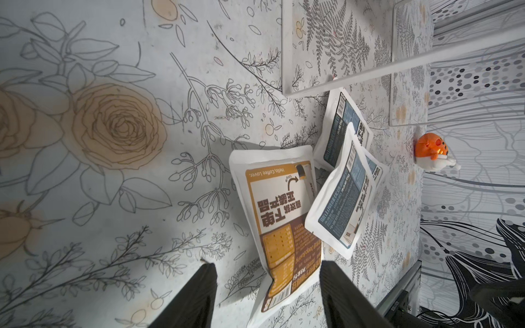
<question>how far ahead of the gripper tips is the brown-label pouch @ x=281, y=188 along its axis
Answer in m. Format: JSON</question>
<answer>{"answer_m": 0.054}</answer>
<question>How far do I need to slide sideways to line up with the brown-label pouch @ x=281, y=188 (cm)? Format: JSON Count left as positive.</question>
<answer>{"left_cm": -1.2}</answer>
